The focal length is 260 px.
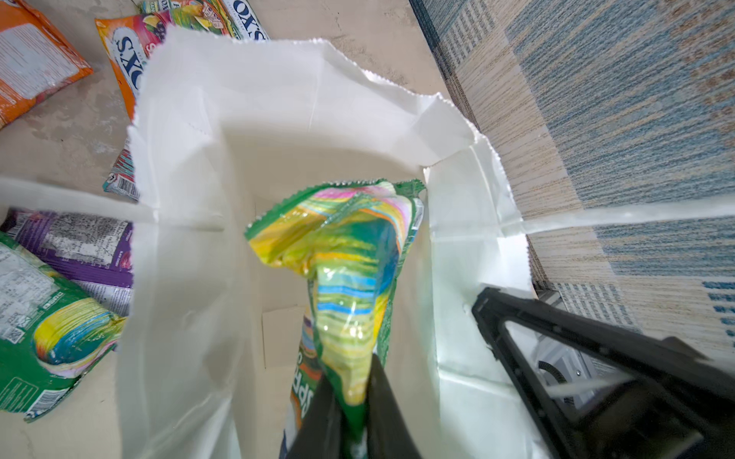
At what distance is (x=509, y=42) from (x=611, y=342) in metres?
0.47

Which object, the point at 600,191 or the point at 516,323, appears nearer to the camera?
the point at 516,323

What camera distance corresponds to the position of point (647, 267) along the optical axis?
354 mm

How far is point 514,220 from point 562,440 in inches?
3.33

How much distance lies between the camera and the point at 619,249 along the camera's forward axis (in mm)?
375

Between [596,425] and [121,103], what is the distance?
501 mm

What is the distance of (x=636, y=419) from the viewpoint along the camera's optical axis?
0.09 m

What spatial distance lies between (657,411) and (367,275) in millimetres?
116

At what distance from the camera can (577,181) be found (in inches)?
15.44

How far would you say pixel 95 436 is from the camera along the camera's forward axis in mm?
269

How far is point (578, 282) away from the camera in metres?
0.44

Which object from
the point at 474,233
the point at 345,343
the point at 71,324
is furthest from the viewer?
the point at 71,324

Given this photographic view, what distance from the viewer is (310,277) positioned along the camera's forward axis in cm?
7.2

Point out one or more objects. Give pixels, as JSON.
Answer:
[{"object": "green snack packet", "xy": [350, 258]}]

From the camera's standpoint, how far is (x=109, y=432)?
0.27 m

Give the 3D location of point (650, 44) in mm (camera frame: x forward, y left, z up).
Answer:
(284, -331, 184)

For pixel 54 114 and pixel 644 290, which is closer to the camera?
pixel 54 114

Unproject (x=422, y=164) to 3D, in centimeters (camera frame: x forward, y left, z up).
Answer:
(15.7, -4.2, 3.3)
